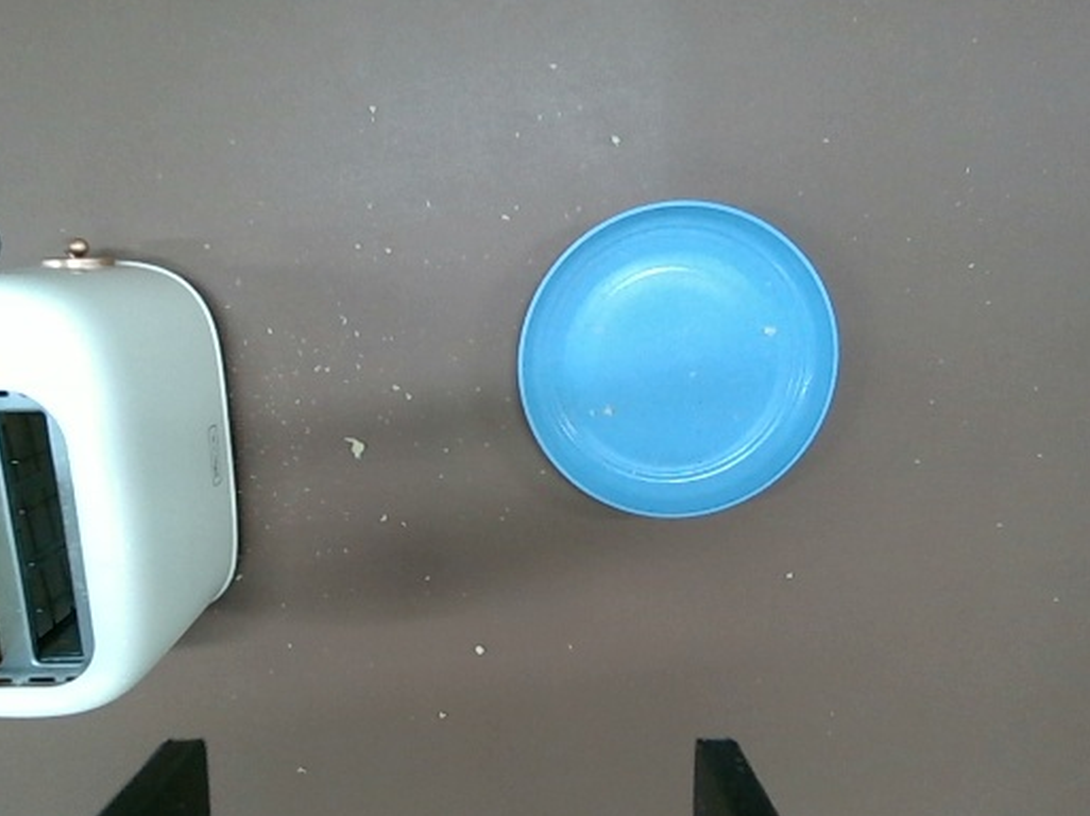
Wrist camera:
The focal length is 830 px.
Suppose the image is cut in two down the middle and only the left piece is saved. Is the toaster in the saved piece?

Yes

Laying a cloth over one half of the frame, left or right, which half leaves the toaster uncovered?

Right

